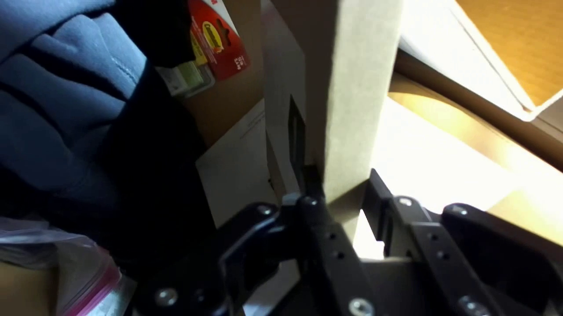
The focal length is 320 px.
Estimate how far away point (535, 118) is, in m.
0.239
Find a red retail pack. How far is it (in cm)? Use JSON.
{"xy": [213, 30], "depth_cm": 36.8}
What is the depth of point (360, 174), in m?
0.147
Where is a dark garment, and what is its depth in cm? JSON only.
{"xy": [102, 145], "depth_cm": 24.9}
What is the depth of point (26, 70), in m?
0.205
